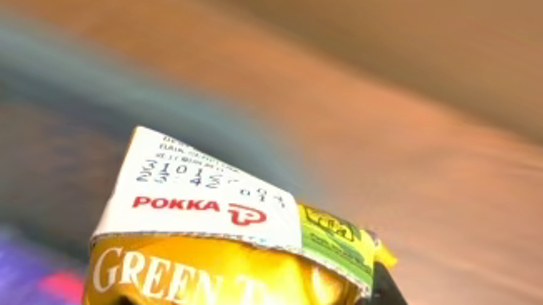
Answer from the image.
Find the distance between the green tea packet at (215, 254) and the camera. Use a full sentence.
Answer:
The estimated depth of the green tea packet at (215, 254) from the camera is 75 millimeters.
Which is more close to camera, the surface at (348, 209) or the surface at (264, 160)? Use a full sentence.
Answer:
Between the surface at (348, 209) and the surface at (264, 160), the one more in the foreground is the surface at (264, 160).
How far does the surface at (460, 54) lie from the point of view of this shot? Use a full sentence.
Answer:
From where the picture was taken, the surface at (460, 54) is about 538 millimeters away.
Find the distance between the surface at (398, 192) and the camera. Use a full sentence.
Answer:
The surface at (398, 192) has a depth from the camera of 522 millimeters.
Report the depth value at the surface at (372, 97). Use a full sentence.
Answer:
From where the picture was taken, the surface at (372, 97) is about 555 millimeters away.
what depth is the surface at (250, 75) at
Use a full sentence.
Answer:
By my estimate, the surface at (250, 75) is 538 millimeters from the camera.
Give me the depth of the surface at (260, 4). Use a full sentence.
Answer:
From the lens, the surface at (260, 4) is about 572 millimeters away.
